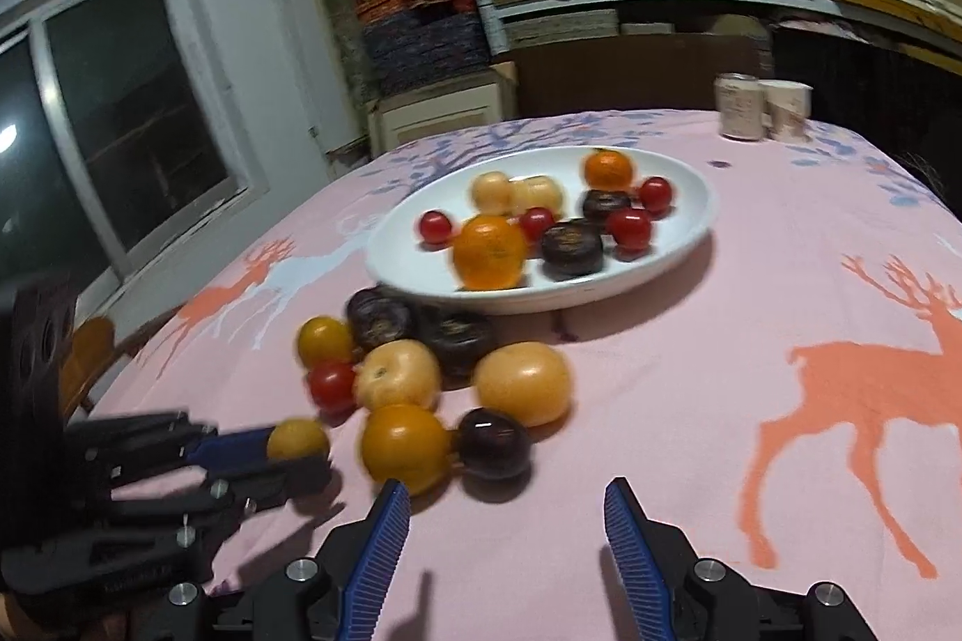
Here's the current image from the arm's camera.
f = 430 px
Sweeping the gripper from the image's right edge toward its left edge, which object does it meet first, the paper cup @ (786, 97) or the dark purple fruit @ (492, 443)? -> the paper cup
With one ping from a sonar on the camera, would it pick up the echo off the paper cup before the one off the dark purple fruit @ (492, 443)? -> no
With x increasing rightward, is the step dx from the paper cup to the image centre positive? -> no
Moving straight from the camera at a steady speed, which of the dark purple fruit @ (492, 443) or the paper cup would be reached sooner? -> the dark purple fruit
If pixels are streamed from the bottom row upward, does the dark purple fruit @ (492, 443) arrive after the paper cup? -> no
